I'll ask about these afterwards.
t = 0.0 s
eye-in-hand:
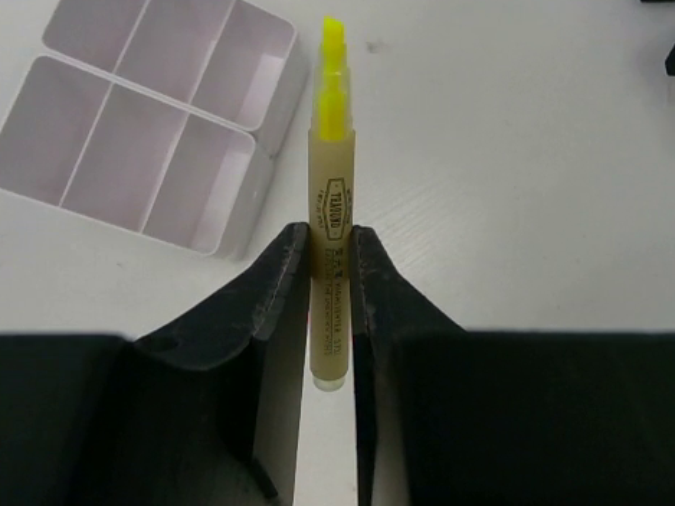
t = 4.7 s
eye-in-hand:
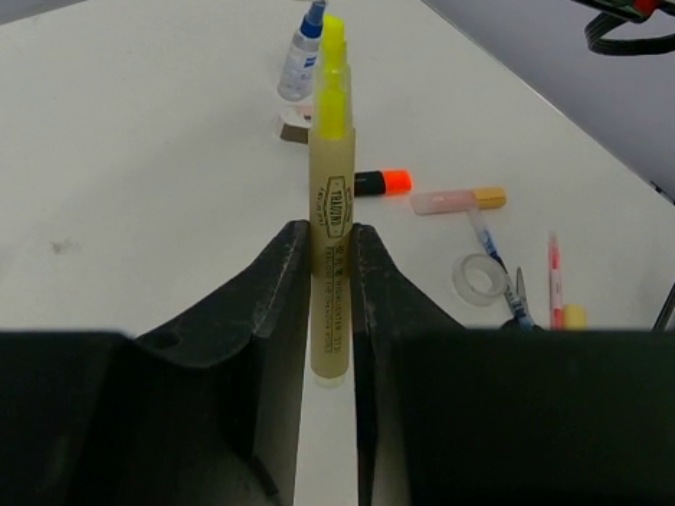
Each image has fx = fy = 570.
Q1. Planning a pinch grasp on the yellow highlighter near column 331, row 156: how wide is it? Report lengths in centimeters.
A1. The width of the yellow highlighter near column 331, row 156 is 1.0 cm.

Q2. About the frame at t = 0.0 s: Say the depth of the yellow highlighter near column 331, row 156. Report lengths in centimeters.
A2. Seen from the camera, the yellow highlighter near column 331, row 156 lies at a depth of 12.8 cm.

